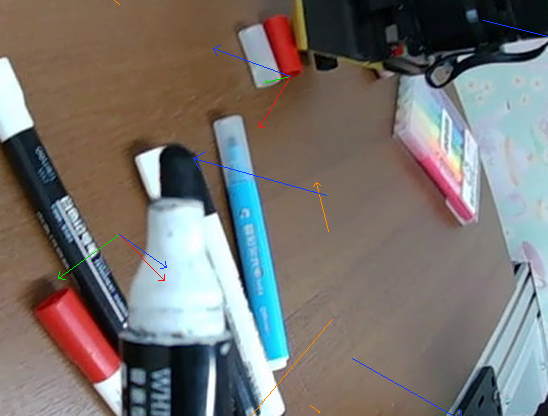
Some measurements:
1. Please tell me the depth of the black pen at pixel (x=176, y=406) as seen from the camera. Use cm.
6.7
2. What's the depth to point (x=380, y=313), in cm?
38.2
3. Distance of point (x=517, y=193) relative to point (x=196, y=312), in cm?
65.9
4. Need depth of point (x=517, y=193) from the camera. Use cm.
64.8
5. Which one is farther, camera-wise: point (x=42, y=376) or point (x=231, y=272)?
point (x=231, y=272)
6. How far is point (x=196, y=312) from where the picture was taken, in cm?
6.9
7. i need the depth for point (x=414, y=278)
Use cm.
42.6
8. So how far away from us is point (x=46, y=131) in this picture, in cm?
22.7
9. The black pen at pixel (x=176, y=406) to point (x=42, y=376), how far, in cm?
16.2
